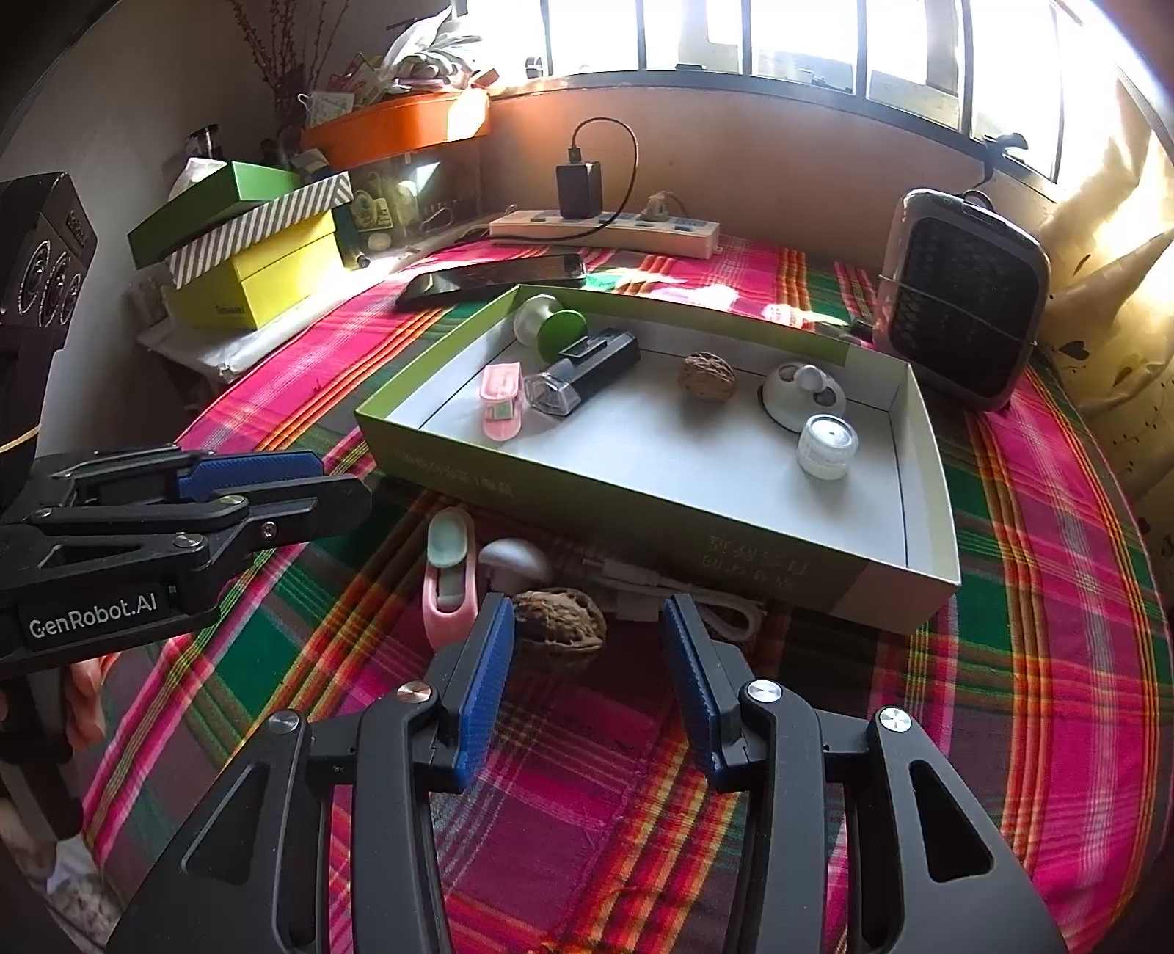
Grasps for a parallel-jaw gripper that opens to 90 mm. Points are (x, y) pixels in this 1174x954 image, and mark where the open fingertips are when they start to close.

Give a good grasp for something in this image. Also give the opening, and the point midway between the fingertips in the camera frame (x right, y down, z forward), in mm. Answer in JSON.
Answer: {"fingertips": [[652, 396], [755, 401]], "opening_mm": 53, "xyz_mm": [61, -47, 218]}

